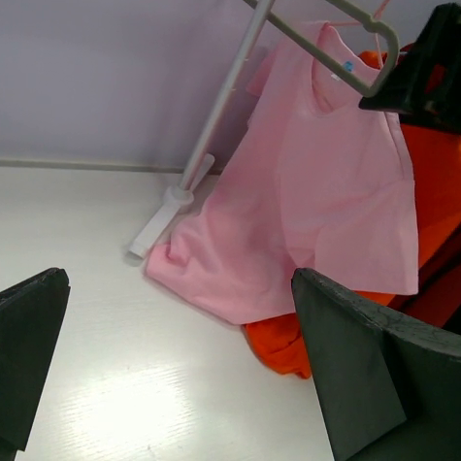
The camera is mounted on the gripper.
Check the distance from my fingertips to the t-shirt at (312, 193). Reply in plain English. Looks like 43.5 centimetres.
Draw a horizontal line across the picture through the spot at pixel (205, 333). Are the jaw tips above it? Yes.
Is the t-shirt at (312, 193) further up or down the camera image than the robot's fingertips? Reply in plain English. The t-shirt at (312, 193) is further up in the camera image.
